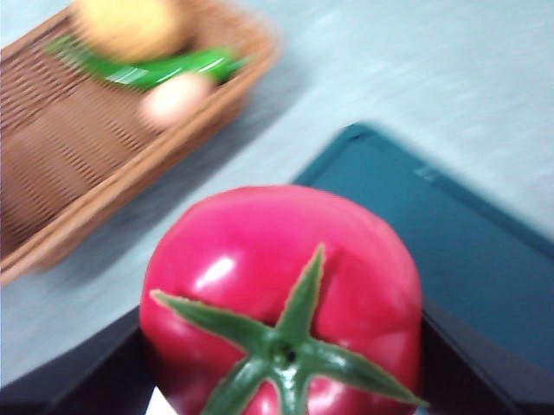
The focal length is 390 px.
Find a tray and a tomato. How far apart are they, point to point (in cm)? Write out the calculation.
Tray: at (80, 156), depth ≈ 35.5 cm
Tomato: at (235, 254), depth ≈ 8.1 cm
Difference in the image plane ≈ 18.3 cm
Depth difference = 35.5 − 8.1 = 27.4 cm
Distance = √(difference in the image plane² + depth difference²) = √(18.3² + 27.4²) = 32.9 cm
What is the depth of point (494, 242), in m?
0.30
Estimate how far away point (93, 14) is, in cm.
33.0
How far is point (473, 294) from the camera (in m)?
0.28
